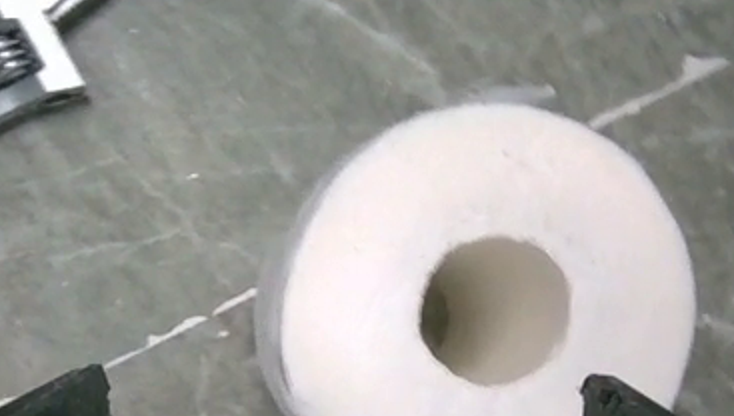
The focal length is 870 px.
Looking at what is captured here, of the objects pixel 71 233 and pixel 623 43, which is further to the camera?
pixel 623 43

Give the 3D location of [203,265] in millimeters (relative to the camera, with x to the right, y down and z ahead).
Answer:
(-61, 21, 320)

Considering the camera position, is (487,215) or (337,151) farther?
(337,151)

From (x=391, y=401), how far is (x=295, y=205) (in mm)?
133

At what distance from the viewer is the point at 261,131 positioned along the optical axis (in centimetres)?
33.2

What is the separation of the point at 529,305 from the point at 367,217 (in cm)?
5.0

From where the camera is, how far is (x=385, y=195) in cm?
21.8

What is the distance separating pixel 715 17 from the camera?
0.374 metres

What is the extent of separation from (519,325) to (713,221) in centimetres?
17.1

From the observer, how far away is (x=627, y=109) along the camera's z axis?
1.183 ft

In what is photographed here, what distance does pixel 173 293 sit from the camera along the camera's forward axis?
31.7cm

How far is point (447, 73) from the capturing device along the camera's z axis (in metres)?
0.349

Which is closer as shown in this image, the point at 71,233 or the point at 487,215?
the point at 487,215

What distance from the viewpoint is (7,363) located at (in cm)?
30.3

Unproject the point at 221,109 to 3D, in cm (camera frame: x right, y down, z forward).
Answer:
(-5.5, -3.7, 33.1)

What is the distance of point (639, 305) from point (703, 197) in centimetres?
15.4

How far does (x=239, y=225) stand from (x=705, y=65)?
8.12 inches

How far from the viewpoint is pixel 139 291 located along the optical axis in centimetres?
31.5

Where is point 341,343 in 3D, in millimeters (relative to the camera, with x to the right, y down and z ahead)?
(-6, 33, 210)

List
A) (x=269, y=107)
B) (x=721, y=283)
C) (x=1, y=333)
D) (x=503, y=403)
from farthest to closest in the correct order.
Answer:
(x=721, y=283), (x=269, y=107), (x=1, y=333), (x=503, y=403)

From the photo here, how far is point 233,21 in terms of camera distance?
337mm

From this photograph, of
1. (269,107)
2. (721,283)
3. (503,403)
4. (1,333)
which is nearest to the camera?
(503,403)

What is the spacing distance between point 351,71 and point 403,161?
0.130m
